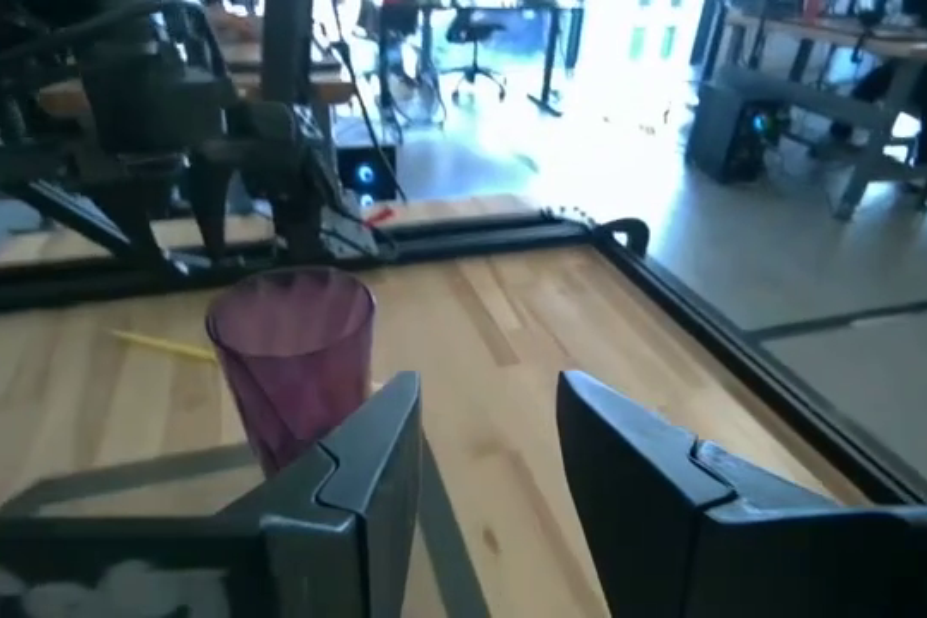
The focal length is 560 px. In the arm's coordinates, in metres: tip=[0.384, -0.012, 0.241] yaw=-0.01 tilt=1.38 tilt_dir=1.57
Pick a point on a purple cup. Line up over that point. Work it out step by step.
Purple cup: at (294, 357)
Where the gripper would land: below the picture
Error right in the picture ≈ -0.088 m
Error up in the picture ≈ 0.135 m
Picture right, in the arm's axes = (cos(yaw), sin(yaw)) = (cos(-0.01), sin(-0.01)) = (1.000, -0.010)
Picture up, in the arm's axes = (-sin(yaw), cos(yaw)) = (0.010, 1.000)
Move = error right · picture right + error up · picture up = -0.088 · (1.000, -0.010) + 0.135 · (0.010, 1.000) = (-0.087, 0.136) m
Goal = tip + move = (0.384, -0.012) + (-0.087, 0.136) = (0.297, 0.124) m
Distance to move = √((-0.087)² + 0.136²) = 0.161 m
Lined up already (within 0.02 m)? 0.161 ≥ 0.02, so no
